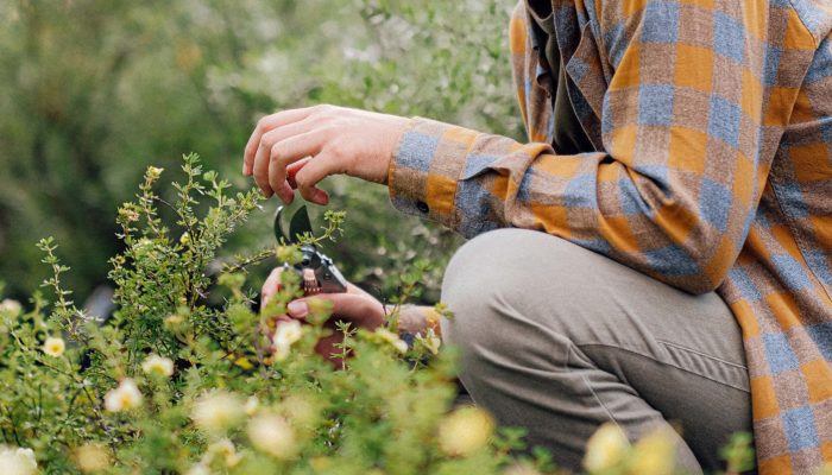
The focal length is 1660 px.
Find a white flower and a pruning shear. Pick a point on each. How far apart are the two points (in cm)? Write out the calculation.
White flower: pixel (218, 411), depth ≈ 120.7 cm
Pruning shear: pixel (312, 258), depth ≈ 163.2 cm
Offset across the image ≈ 11.4 cm
Depth offset = 163.2 − 120.7 = 42.5 cm
Distance = √(offset across the image² + depth offset²) = √(11.4² + 42.5²) = 44.0 cm
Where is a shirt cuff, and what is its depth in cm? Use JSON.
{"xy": [429, 170], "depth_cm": 150.8}
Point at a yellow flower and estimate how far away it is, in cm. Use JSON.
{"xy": [465, 431], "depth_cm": 118.5}
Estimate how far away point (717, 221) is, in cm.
141.8
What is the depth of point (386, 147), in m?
1.52
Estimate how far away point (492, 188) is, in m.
1.50
